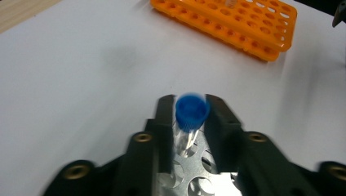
Between point (x=89, y=69) and the blue cap at (x=191, y=111), what's the distance? 20.6cm
Depth to the blue cap at (x=191, y=111), please. 8.1cm
does point (x=121, y=28) sit closer to the lens than point (x=89, y=69) does No
I'm checking: point (x=124, y=35) further than 12cm from the camera? Yes
